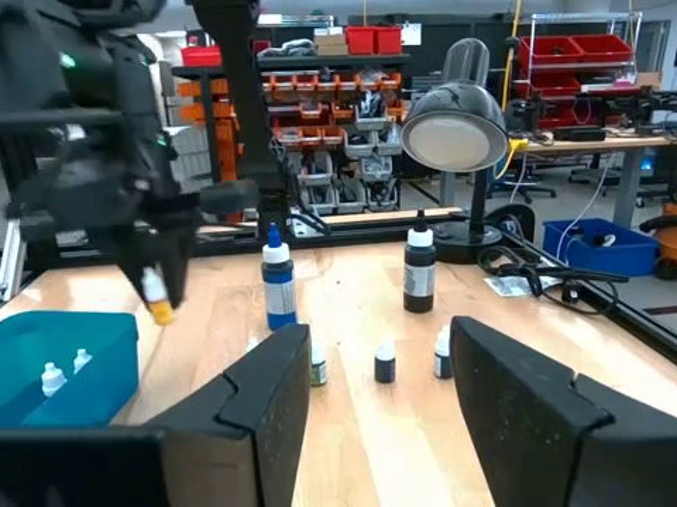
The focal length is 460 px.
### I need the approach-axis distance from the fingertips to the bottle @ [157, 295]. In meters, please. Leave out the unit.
0.238

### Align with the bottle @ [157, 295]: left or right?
left

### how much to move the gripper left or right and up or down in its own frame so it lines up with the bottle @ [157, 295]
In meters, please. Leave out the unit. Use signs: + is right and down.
(-0.158, 0.103)

